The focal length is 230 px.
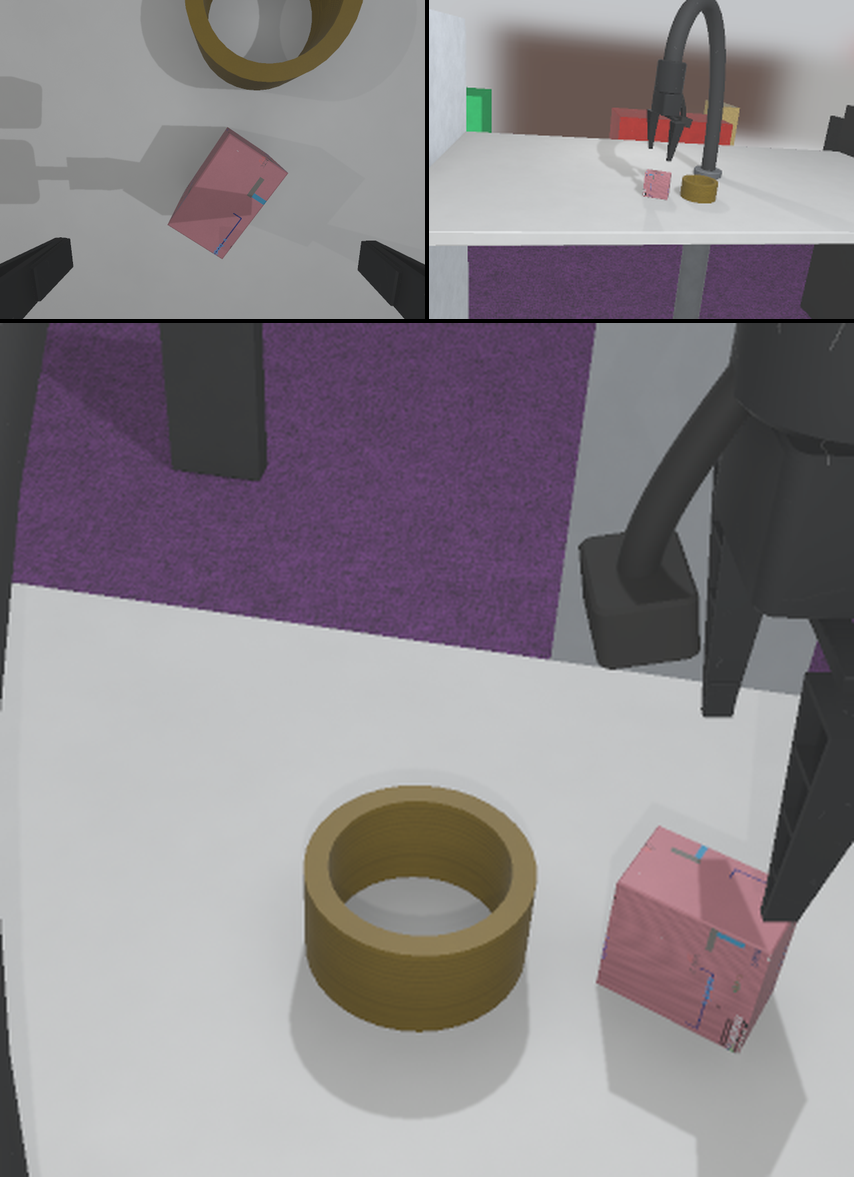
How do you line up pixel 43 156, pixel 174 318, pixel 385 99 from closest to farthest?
pixel 385 99
pixel 43 156
pixel 174 318

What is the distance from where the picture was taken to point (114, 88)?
0.602 feet

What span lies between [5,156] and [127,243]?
0.129 m

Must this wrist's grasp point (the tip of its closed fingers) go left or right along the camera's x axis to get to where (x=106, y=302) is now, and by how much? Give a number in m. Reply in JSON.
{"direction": "left", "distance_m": 0.104}

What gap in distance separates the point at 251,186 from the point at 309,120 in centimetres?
9.0

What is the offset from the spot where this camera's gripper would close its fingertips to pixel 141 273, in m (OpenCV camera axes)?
(-0.067, 0.072, 0.132)

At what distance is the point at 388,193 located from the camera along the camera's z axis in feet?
0.624

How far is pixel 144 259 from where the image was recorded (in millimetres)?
212

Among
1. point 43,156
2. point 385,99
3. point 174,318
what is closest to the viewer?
point 385,99

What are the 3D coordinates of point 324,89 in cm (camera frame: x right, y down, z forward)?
(8.6, -5.4, 17.6)

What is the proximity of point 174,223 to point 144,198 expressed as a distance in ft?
0.251

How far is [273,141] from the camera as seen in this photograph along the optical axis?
0.186m

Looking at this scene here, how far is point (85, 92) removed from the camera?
18.5cm

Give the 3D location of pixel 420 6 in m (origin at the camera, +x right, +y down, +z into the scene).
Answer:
(0.147, -0.108, 0.163)

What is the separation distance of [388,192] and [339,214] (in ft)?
0.140

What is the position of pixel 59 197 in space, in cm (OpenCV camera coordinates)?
(-13.6, 3.4, 20.4)

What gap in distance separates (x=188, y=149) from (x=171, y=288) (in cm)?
13.5

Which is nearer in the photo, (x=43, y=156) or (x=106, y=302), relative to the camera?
(x=43, y=156)

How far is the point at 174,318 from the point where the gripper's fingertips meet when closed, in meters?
0.188

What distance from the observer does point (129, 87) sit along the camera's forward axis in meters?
0.183

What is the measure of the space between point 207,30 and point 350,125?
0.131 meters

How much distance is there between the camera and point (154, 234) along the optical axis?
0.207m

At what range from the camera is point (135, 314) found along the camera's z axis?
0.737 ft

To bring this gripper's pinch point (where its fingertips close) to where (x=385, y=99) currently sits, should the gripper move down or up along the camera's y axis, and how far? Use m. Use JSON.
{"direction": "up", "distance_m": 0.080}

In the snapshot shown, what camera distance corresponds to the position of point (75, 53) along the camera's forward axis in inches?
7.09

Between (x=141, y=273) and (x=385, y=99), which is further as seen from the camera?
(x=141, y=273)

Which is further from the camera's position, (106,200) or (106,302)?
(106,302)
